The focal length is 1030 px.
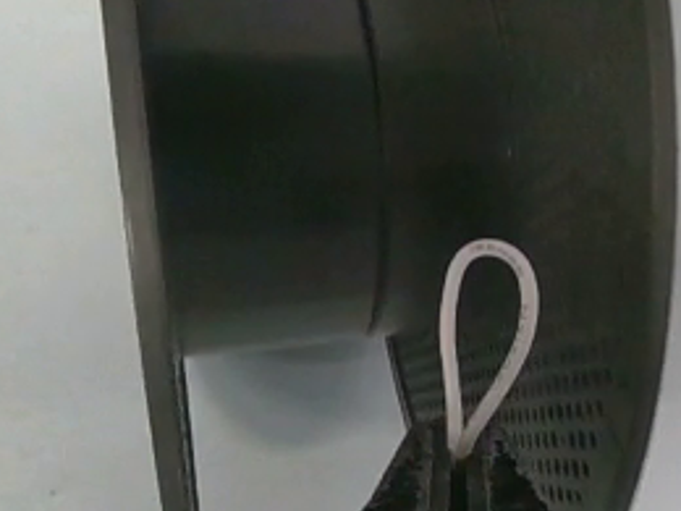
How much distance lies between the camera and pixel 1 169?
0.31 m

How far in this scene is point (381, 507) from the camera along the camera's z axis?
10.8 cm

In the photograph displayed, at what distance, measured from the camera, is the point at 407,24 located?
0.632 ft

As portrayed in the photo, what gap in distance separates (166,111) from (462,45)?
0.178 ft

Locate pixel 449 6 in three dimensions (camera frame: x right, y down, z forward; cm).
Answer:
(2.0, -4.6, 19.1)

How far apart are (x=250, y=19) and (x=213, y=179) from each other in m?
0.03

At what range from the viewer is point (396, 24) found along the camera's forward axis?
19.3 cm

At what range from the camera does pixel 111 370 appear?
1.015 feet

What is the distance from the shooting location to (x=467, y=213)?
0.635 feet

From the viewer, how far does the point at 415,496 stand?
0.11 meters

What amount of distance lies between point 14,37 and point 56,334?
0.09m

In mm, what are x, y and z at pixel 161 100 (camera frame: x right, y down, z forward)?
(-31, -28, 190)

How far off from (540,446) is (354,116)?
2.74 inches

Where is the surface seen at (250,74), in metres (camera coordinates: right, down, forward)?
(-0.016, -0.033, 0.193)

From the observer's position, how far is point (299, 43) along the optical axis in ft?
0.64

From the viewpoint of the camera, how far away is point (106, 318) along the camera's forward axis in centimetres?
31.0
